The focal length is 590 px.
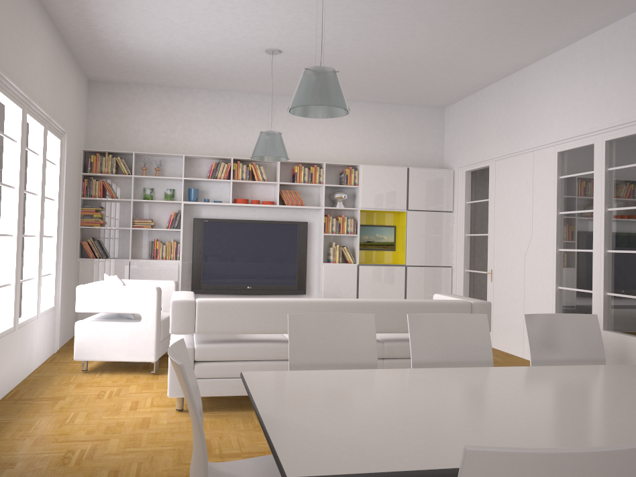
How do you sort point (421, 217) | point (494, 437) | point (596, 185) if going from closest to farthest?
point (494, 437) < point (596, 185) < point (421, 217)

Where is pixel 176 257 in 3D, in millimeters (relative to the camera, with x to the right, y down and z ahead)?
(-1965, 259, 8217)

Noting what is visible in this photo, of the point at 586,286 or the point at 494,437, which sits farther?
the point at 586,286

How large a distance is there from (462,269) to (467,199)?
1019mm

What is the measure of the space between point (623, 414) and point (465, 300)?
2.88m

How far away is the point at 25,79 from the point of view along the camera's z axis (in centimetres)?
505

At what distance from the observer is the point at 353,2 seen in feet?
17.6

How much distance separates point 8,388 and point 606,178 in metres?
5.74

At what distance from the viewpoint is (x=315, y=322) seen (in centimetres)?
316

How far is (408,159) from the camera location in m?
9.30

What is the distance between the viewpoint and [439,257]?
354 inches

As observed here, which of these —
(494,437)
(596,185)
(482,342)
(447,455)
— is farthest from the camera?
(596,185)

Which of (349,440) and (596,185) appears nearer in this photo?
(349,440)

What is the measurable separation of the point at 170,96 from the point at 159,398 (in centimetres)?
503

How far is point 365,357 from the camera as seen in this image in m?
3.14

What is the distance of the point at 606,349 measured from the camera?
5.76 m

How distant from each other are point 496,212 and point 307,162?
2719 mm

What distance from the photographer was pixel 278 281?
8.68m

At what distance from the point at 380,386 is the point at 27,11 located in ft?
15.0

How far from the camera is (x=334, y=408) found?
2090 millimetres

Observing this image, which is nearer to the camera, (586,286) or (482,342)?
(482,342)

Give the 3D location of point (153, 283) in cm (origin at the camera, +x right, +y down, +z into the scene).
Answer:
(-182, 50, 657)

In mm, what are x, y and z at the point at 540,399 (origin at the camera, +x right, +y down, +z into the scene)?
(852, 617, 2306)
